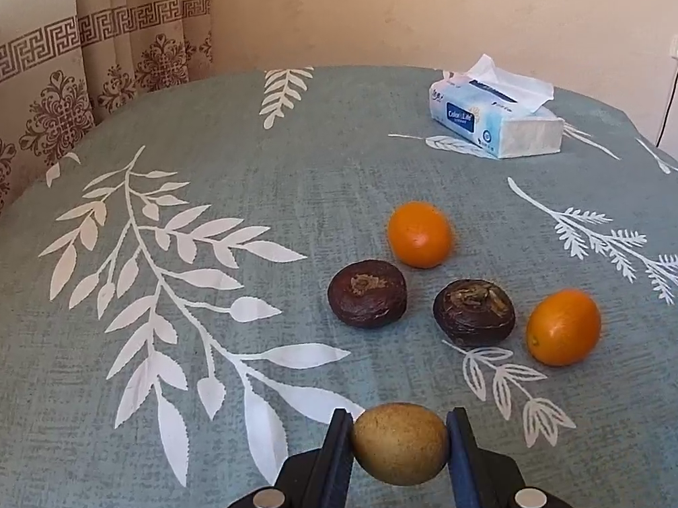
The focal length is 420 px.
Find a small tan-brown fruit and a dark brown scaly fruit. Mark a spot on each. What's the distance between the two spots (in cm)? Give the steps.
Small tan-brown fruit: pixel (397, 440), depth ≈ 10.5 cm
Dark brown scaly fruit: pixel (368, 291), depth ≈ 20.5 cm
Gap across the image ≈ 4.7 cm
Depth gap = 20.5 − 10.5 = 10.0 cm
Distance = √(gap across the image² + depth gap²) = √(4.7² + 10.0²) = 11.0 cm
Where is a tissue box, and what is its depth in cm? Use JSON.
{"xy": [483, 115], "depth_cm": 35.7}
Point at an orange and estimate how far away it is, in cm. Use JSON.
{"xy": [566, 322], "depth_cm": 18.8}
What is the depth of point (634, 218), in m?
0.325
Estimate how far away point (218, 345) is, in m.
0.198
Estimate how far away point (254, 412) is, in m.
0.172
